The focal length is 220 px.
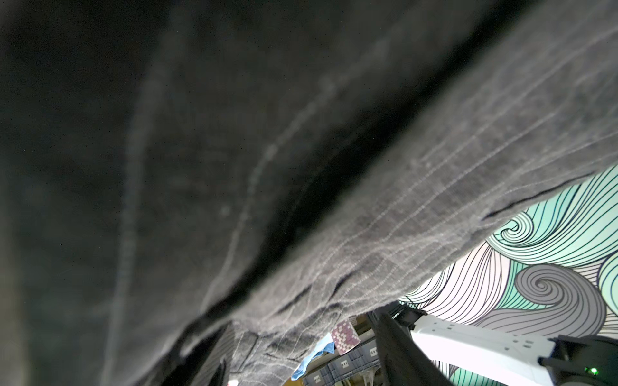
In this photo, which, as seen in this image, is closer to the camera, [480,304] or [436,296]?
[480,304]

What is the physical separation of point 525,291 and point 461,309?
17.1 centimetres

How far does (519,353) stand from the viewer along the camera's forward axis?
0.308 meters

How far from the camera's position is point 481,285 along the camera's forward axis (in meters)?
0.647

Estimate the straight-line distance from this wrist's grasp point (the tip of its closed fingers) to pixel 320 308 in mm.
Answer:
29

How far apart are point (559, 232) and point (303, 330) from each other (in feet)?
2.504

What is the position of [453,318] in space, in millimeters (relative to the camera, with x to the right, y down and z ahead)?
(481, 365, 699)

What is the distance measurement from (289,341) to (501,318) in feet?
2.603

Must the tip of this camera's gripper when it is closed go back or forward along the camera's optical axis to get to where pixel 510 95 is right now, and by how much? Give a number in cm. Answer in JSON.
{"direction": "back", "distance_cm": 4.3}

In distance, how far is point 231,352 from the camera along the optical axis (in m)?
0.090

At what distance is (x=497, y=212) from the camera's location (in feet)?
0.360

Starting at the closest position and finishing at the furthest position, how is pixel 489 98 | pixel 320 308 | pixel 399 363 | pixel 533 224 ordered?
pixel 489 98
pixel 399 363
pixel 320 308
pixel 533 224

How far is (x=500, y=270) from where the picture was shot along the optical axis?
617 millimetres

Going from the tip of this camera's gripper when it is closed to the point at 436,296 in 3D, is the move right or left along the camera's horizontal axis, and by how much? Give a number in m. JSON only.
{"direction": "right", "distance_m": 0.446}

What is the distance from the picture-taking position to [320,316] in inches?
4.97

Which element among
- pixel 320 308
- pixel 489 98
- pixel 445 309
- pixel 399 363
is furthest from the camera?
pixel 445 309

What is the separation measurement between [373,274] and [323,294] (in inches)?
1.14

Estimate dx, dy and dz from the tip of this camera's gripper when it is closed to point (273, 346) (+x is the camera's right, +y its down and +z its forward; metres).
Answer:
(-0.017, 0.031, 0.033)

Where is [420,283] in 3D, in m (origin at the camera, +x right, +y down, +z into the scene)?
(0.072, 0.050, 0.135)

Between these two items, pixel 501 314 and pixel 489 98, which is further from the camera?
pixel 501 314

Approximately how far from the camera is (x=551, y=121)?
6.1 centimetres

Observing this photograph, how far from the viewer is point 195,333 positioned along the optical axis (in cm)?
7.1

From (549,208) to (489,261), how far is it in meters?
0.190

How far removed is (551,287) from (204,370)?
842 mm

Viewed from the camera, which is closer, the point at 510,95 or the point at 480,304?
the point at 510,95

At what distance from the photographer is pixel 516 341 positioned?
0.335 m

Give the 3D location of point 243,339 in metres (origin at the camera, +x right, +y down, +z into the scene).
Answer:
(-0.031, 0.066, 0.108)
